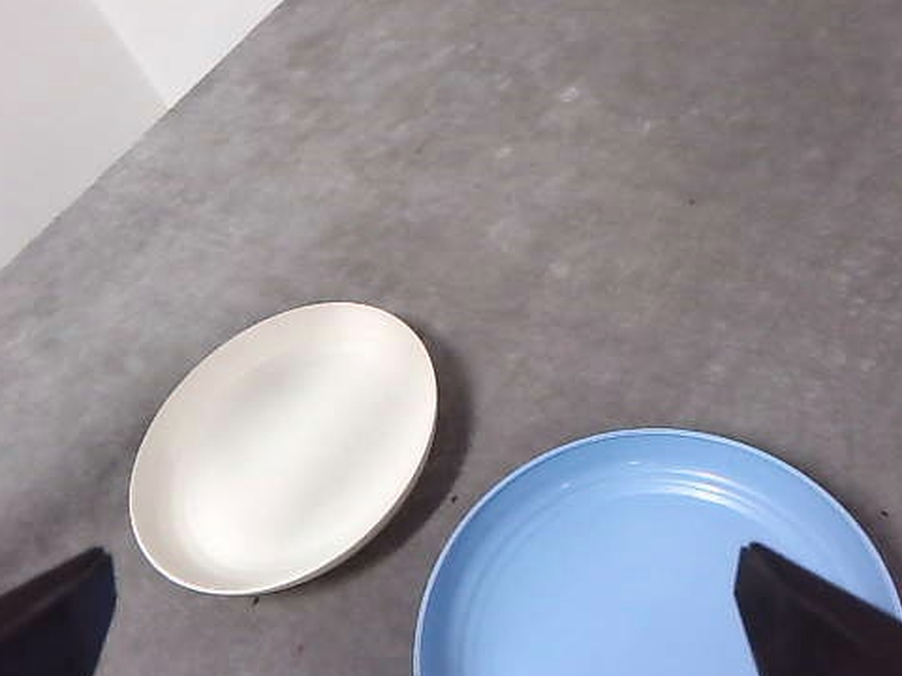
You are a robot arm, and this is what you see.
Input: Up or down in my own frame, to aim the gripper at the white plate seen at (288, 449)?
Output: down
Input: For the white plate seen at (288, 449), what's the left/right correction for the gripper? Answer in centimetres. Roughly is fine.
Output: 8 cm to the left
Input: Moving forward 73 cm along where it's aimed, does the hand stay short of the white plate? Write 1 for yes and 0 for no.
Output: 0
